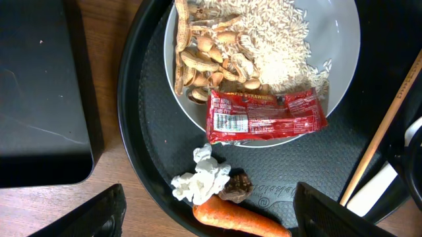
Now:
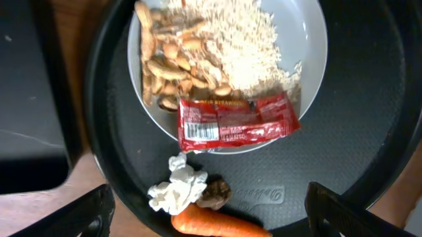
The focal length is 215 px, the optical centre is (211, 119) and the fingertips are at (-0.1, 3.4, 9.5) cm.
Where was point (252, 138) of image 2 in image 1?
[280, 132]
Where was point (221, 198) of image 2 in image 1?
[244, 192]
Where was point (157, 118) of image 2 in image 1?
[187, 109]
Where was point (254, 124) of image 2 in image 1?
[283, 118]
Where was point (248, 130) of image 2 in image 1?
[277, 123]
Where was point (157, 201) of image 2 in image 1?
[180, 190]
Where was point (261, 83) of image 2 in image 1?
[290, 78]
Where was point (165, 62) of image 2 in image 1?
[198, 55]
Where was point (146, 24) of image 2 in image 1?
[182, 15]
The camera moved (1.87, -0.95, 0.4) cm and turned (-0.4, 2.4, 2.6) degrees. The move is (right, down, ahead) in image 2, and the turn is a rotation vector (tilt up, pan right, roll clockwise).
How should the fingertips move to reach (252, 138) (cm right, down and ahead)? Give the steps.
In image 1: (280, 132)
Lens distortion: small
Corrected for the turn = (280, 132) rotated by (0.4, -2.4, -2.6) degrees = (271, 127)
Parallax in x = 271 - 252 = 19 px
Pixels from centre = 271 - 211 = 60 px
Depth = (focal length × move right - pixels from centre × move ahead) / parallax = (215 × 1.87 - 60 × 0.4) / 19 = (402.05 - 24) / 19 = 378.05 / 19 = 19.9 cm
Right of the camera = (x - centre x) × depth / focal length = (252 - 211) × 19.9 / 215 = 3.8 cm
Down from the camera = (y - centre y) × depth / focal length = (138 - 119) × 19.9 / 215 = 1.8 cm
Offset = (right, down, depth) - fingertips = (3.8, 1.8, 19.9) - (-0.1, 3.4, 9.5) = (3.9, -1.6, 10.4) cm
If I closed now, would that point be between the fingertips? no
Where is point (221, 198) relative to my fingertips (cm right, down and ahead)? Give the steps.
In image 1: (244, 192)
Lens distortion: small
Corrected for the turn = (244, 192) rotated by (0.4, -2.4, -2.6) degrees = (238, 189)
Parallax in x = 238 - 221 = 17 px
Pixels from centre = 238 - 211 = 27 px
Depth = (focal length × move right - pixels from centre × move ahead) / parallax = (215 × 1.87 - 27 × 0.4) / 17 = (402.05 - 10.8) / 17 = 391.25 / 17 = 23.0 cm
Right of the camera = (x - centre x) × depth / focal length = (221 - 211) × 23.0 / 215 = 1.1 cm
Down from the camera = (y - centre y) × depth / focal length = (198 - 119) × 23.0 / 215 = 8.5 cm
Offset = (right, down, depth) - fingertips = (1.1, 8.5, 23.0) - (-0.1, 3.4, 9.5) = (1.2, 5.1, 13.5) cm
If I closed now, would that point be between the fingertips? no
